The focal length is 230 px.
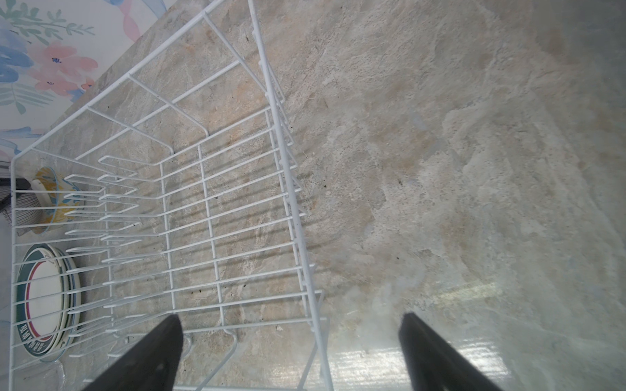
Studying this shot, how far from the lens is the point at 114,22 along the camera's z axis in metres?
0.39

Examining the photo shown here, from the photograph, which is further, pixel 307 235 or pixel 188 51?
pixel 188 51

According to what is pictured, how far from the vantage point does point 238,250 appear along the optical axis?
0.30m

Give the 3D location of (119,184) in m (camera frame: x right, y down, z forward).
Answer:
(-0.357, -0.020, 0.390)

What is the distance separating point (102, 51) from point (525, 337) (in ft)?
2.42

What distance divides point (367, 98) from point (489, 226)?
164 mm

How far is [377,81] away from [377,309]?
226 mm

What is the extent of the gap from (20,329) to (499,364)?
780mm

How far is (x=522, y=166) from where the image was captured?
0.702ft

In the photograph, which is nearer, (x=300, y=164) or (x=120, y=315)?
(x=300, y=164)

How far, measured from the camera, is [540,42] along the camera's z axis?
0.715 feet

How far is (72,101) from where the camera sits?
48.5cm

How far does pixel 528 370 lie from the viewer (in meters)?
0.20

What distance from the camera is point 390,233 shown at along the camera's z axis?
0.24m

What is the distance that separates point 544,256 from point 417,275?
0.09 m

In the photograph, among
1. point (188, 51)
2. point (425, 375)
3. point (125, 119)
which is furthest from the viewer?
point (125, 119)

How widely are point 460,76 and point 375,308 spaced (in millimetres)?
228

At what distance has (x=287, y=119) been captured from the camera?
29.0 centimetres

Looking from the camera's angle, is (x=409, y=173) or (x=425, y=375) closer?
(x=425, y=375)

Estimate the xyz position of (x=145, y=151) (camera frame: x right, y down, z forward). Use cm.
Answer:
(-29.5, -7.3, 37.8)

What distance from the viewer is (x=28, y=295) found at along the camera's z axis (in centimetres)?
41.8

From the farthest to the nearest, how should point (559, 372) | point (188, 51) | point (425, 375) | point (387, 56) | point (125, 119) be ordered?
point (125, 119)
point (188, 51)
point (387, 56)
point (559, 372)
point (425, 375)

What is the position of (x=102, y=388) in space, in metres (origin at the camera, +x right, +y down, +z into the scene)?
(-0.055, 0.048, 0.055)
